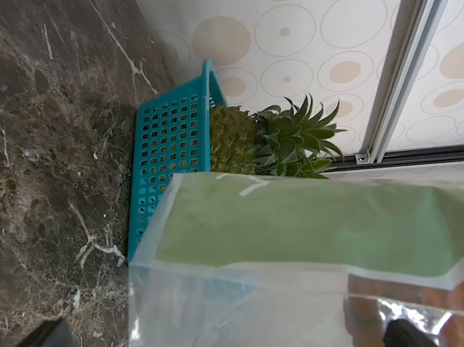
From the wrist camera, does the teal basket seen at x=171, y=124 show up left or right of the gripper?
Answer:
Left.
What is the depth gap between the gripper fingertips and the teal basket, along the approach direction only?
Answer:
About 28.7 cm.
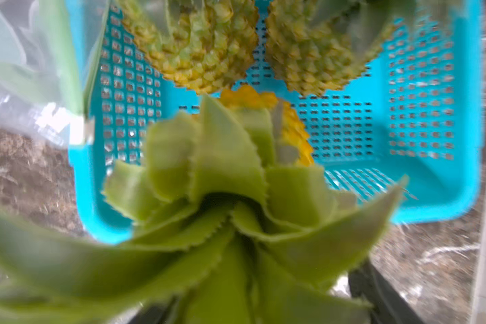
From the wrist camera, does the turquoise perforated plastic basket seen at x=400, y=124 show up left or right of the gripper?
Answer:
Right.
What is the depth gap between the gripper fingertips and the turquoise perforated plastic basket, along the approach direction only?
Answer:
About 20.6 cm.
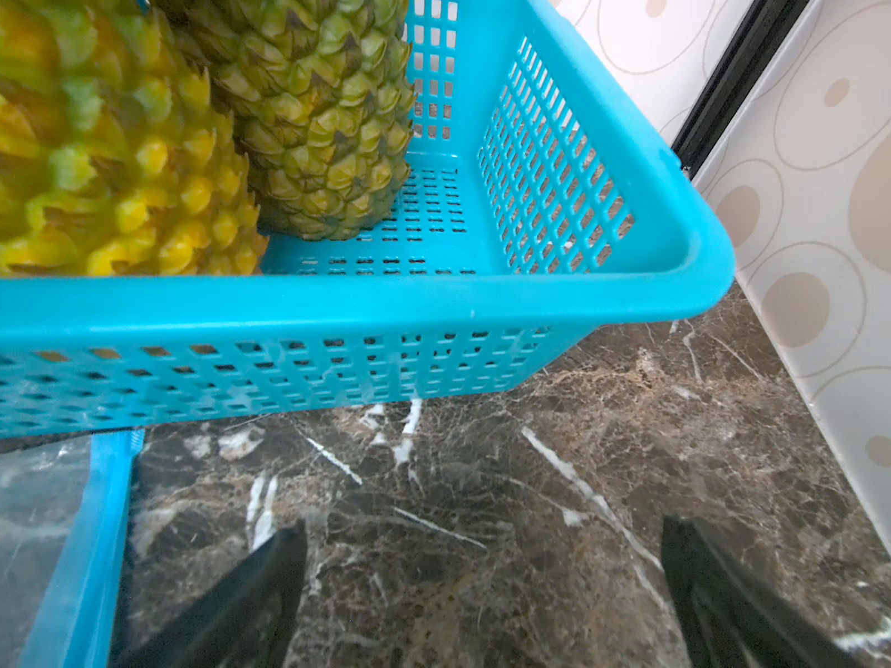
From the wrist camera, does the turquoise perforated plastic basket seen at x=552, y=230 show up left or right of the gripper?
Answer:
Right.
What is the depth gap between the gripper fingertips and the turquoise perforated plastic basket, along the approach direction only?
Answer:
About 12.6 cm.
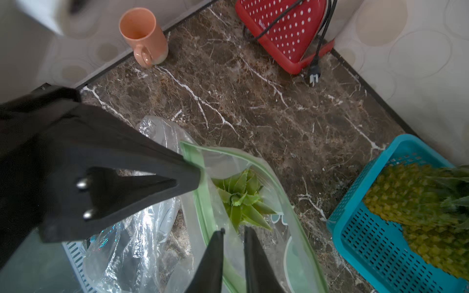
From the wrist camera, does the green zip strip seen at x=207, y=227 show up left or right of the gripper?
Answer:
Left.
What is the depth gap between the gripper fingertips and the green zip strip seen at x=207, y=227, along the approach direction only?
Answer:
About 2.7 cm.
